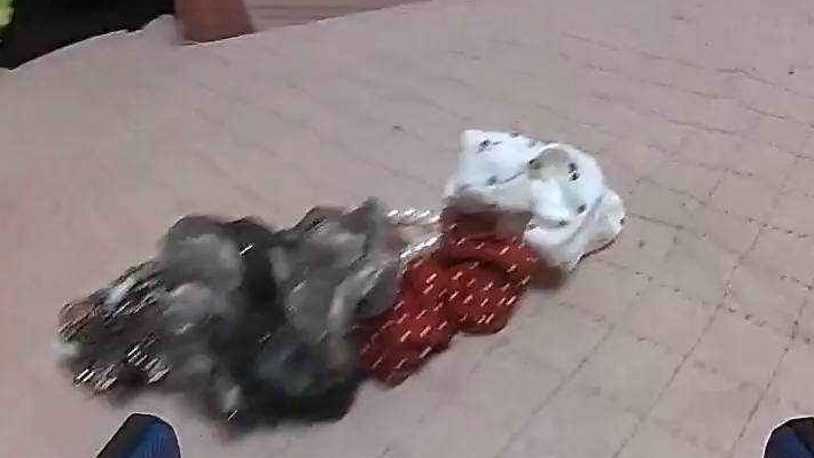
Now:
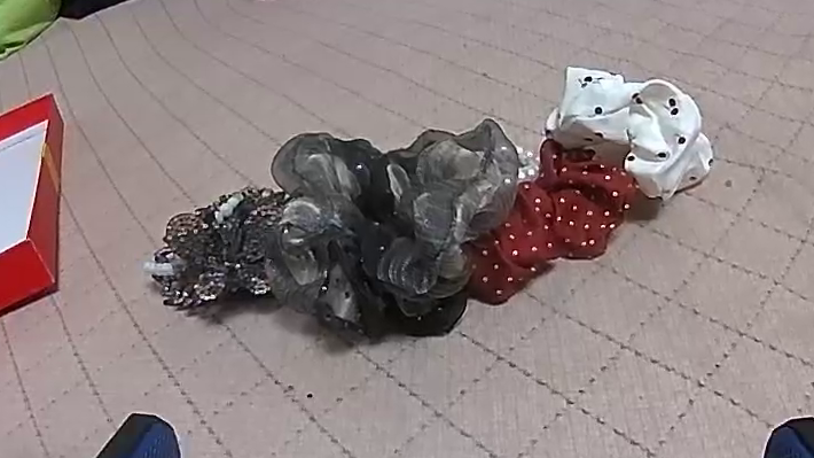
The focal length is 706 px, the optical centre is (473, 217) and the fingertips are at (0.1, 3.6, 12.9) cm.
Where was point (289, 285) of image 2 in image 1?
[181, 372]
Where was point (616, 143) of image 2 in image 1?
[515, 212]
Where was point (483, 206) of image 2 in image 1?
[366, 292]
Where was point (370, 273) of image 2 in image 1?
[254, 364]
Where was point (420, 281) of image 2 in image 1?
[302, 373]
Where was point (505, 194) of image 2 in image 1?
[389, 278]
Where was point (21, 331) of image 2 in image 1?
out of view
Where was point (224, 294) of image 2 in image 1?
[122, 378]
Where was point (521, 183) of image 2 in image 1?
[408, 263]
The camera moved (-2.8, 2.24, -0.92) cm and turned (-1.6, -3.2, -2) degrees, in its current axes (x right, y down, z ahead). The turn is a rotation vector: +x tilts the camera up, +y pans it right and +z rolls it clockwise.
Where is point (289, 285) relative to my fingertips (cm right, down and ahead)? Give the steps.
Match in image 1: (181, 372)
Lens distortion: too large to triangulate
Depth ≈ 25.7 cm
Right of the camera ≈ -6.9 cm
Down from the camera ≈ 2.5 cm
From the fingertips = (right, down, depth) − fingertips = (-6.9, 2.5, 25.7) − (0.1, 3.6, 12.9) = (-7.0, -1.1, 12.8) cm
Would the fingertips close on that exact spot? no
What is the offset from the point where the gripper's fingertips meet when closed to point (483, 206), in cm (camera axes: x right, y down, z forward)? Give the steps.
Match in image 1: (366, 292)
Lens distortion: small
With the camera's turn undone = (366, 292) rotated by (1.6, 3.2, 2) degrees = (404, 269)
Disparity in x = 404 − 483 = -79 px
Pixels from centre = 404 − 473 = -69 px
Depth = (focal length × move right − pixels from centre × move ahead) / disparity = (706 × (-2.8) − (-69) × (-0.92)) / (-79) = (-1976.8 − 63.48) / (-79) = -2040.28 / (-79) = 25.8 cm
Right of the camera = (x − centre x) × depth / focal length = (483 − 473) × 25.8 / 706 = 0.4 cm
Down from the camera = (y − centre y) × depth / focal length = (206 − 217) × 25.8 / 706 = -0.4 cm
From the fingertips = (right, down, depth) − fingertips = (0.4, -0.4, 25.8) − (0.1, 3.6, 12.9) = (0.3, -4.0, 12.9) cm
Would the fingertips close on that exact spot? no
